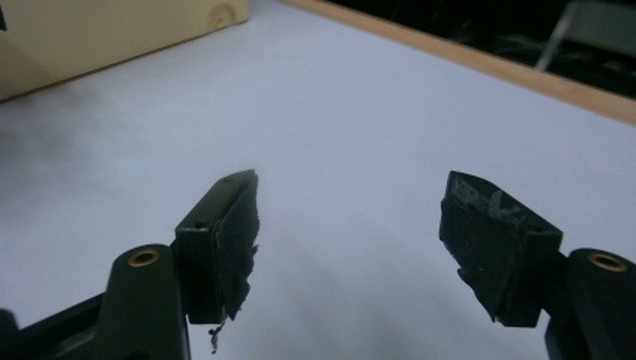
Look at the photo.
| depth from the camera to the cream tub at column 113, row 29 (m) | 0.344 |
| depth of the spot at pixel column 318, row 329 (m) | 0.170 |
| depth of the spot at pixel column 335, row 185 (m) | 0.241 |
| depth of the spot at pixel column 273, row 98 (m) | 0.323 |
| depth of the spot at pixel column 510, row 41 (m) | 1.425 |
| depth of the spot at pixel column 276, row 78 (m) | 0.349 |
